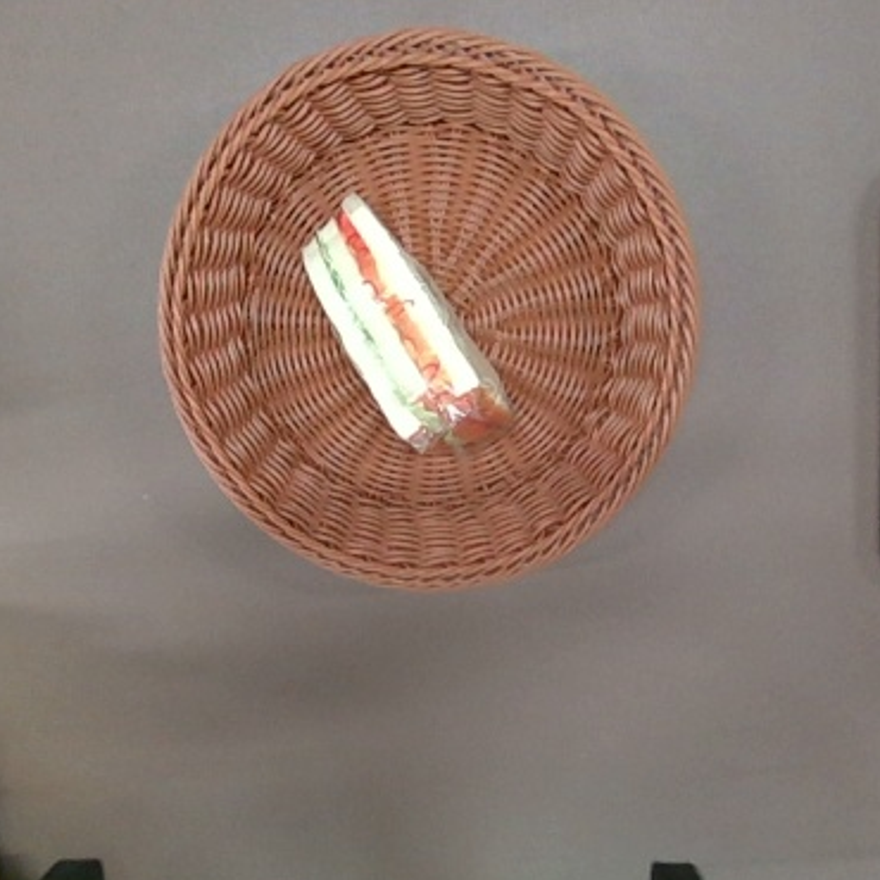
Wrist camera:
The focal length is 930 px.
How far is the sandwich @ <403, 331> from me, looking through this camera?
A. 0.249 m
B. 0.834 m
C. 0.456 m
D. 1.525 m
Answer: C. 0.456 m
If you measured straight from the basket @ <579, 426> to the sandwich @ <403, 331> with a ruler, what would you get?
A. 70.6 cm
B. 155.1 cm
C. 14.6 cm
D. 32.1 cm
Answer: C. 14.6 cm
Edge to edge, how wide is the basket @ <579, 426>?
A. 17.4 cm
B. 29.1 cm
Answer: B. 29.1 cm
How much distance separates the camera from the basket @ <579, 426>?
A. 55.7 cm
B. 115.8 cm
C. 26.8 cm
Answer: A. 55.7 cm
